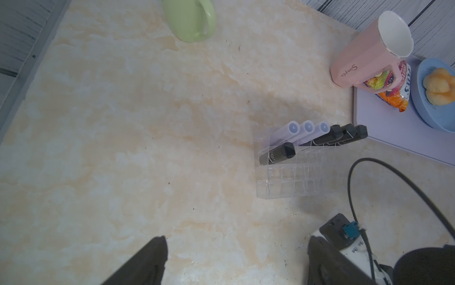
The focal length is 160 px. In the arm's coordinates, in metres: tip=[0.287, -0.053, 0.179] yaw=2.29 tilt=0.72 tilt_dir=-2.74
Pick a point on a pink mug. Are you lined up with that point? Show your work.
Pink mug: pixel (383, 45)
Where the gripper would land, going straight down: (205, 207)
Offset right in the image ≈ 0.265 m
Offset up in the image ≈ 0.241 m
Image right, in the arm's axes = (cos(yaw), sin(yaw)) = (cos(2.29), sin(2.29)) = (-0.659, 0.752)
Image up, in the arm's axes = (-sin(yaw), cos(yaw)) = (-0.752, -0.659)
Move = offset right × image right + offset up × image up = 0.265 × (-0.659, 0.752) + 0.241 × (-0.752, -0.659) = (-0.356, 0.040) m
New position = tip + move = (0.287, -0.053) + (-0.356, 0.040) = (-0.069, -0.013) m
Length of the move = √((-0.356)² + 0.040²) = 0.358 m
Lined up (within 0.02 m)? 0.358 ≥ 0.02, so no
